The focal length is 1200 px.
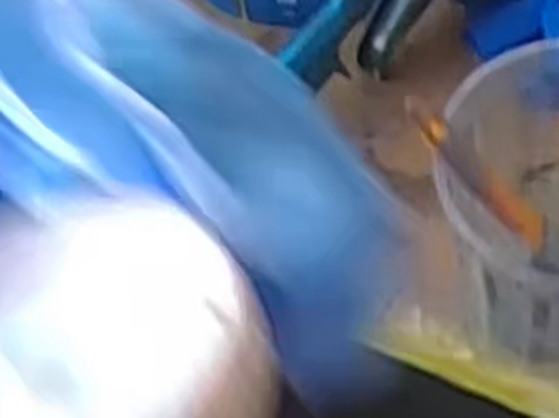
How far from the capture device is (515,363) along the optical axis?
0.519m

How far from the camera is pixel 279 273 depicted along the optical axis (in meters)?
0.260

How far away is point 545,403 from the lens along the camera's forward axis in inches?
20.37

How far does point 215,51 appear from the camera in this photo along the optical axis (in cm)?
30.1

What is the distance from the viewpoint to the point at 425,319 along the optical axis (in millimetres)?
533

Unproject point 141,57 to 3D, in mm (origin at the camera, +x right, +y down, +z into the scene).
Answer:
(-33, -36, 287)

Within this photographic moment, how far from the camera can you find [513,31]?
608mm

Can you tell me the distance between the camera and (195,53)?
29.6 cm

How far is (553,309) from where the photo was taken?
1.460 feet

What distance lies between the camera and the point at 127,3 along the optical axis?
0.961 feet
